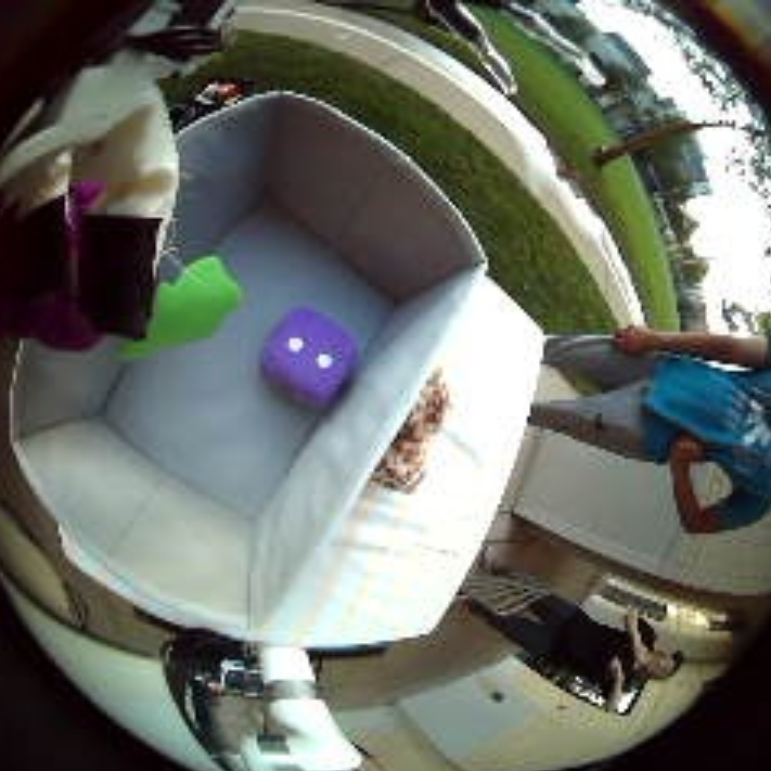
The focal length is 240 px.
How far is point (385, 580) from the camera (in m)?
0.30
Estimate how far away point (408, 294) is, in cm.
28.2
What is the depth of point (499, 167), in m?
1.60
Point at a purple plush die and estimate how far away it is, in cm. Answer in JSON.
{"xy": [307, 352], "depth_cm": 19.5}
